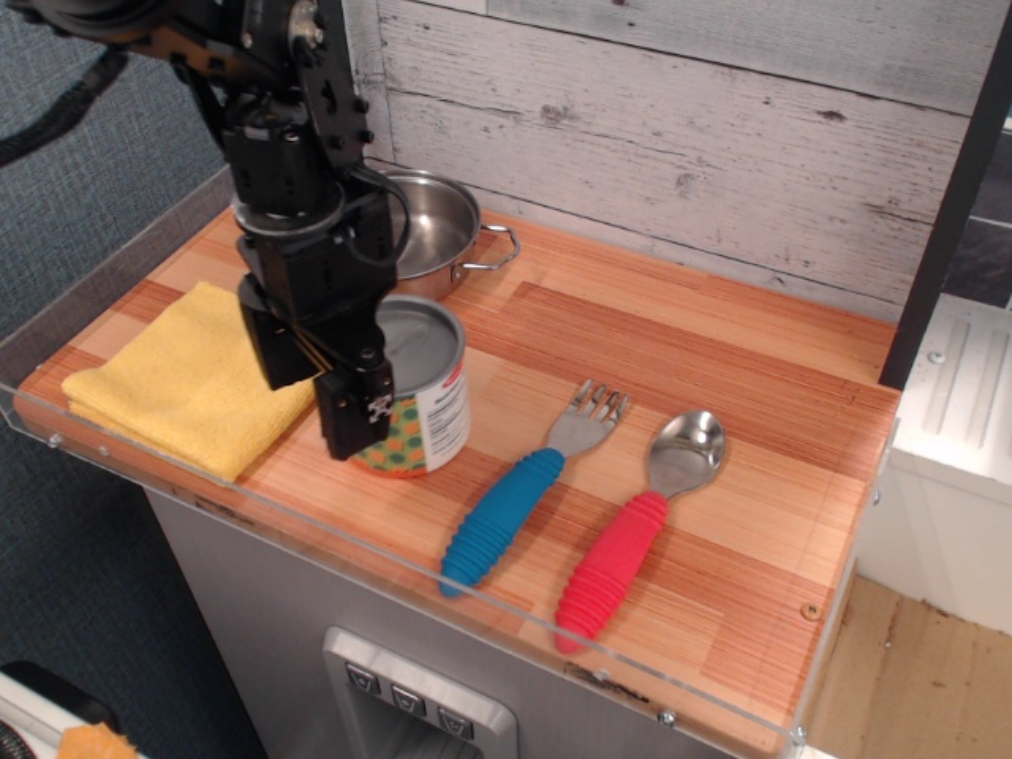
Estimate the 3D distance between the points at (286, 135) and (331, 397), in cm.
10.0
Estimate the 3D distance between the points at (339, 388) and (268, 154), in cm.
9.0
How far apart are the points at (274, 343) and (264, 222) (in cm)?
9.3
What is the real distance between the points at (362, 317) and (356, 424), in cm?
5.0
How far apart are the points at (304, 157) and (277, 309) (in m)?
0.072
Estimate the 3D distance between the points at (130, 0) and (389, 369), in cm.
18.0
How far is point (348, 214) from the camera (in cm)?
35.1
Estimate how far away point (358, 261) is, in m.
0.367
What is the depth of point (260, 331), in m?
0.409
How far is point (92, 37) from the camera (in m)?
0.227
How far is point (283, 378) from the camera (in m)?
0.433
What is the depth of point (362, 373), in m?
0.357
